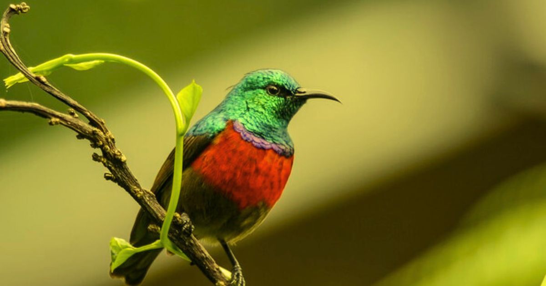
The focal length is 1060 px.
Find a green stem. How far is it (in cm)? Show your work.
Location: (179, 131)
Edges: (123, 56), (177, 251)
Apparent span = sqrt((177 - 123)^2 + (251 - 56)^2) = 202 px
Actual span: about 8.7 cm
Distance from the camera = focal length * actual span / apparent span = 1060 * 8.7 / 202 = 45.7 cm
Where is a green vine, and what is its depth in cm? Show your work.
Location: (182, 123)
Edges: (102, 53), (187, 259)
Apparent span = sqrt((187 - 102)^2 + (259 - 53)^2) = 223 px
Actual span: about 9.5 cm
Distance from the camera = focal length * actual span / apparent span = 1060 * 9.5 / 223 = 45.2 cm
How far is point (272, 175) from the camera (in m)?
0.53
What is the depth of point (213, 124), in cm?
56.4
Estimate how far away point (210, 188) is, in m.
0.53
